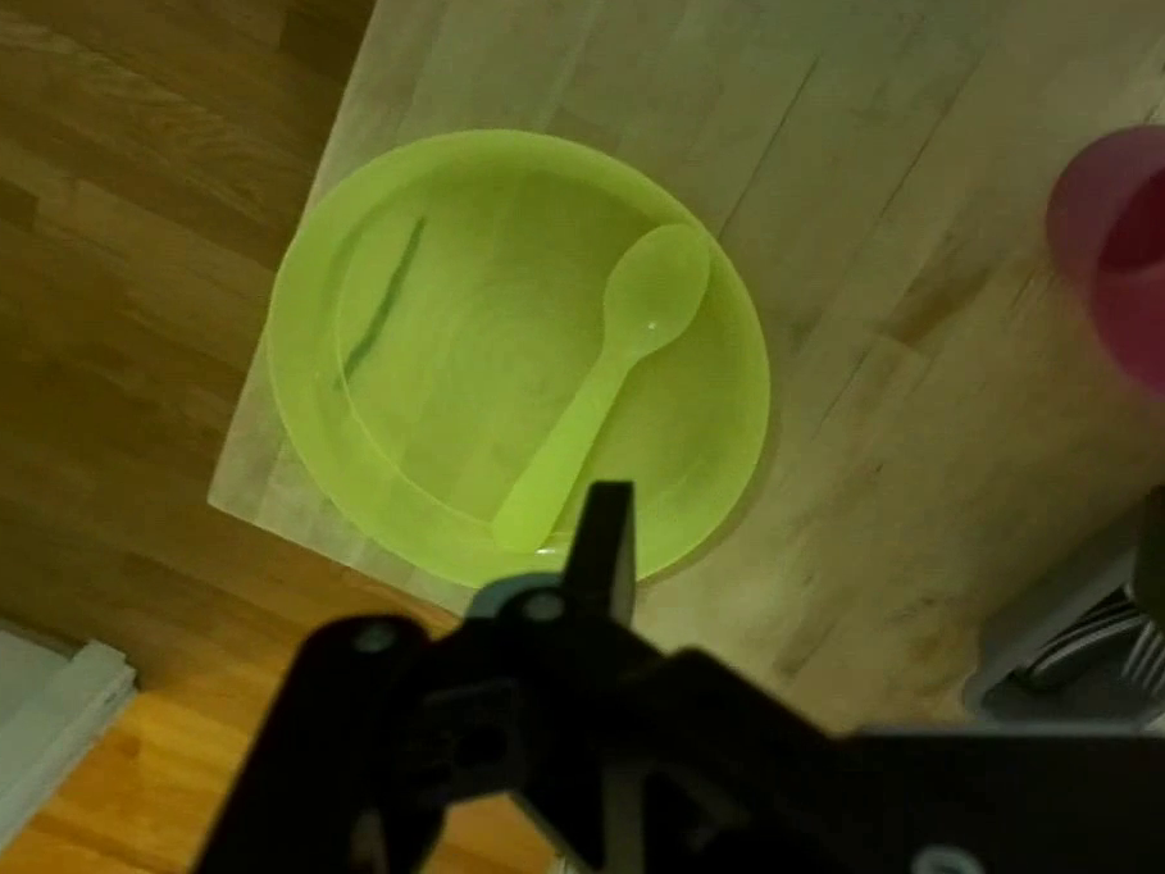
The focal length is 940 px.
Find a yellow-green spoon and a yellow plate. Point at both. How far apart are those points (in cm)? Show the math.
Yellow-green spoon: pixel (661, 273), depth ≈ 33.6 cm
Yellow plate: pixel (433, 327), depth ≈ 36.1 cm
Gap in the image plane ≈ 9.0 cm
Depth gap = 36.1 - 33.6 = 2.5 cm
Distance = √(gap in the image plane² + depth gap²) = √(9.0² + 2.5²) = 9.3 cm
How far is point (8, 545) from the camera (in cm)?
155.8
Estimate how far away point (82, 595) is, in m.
1.60
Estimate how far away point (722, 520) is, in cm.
36.8
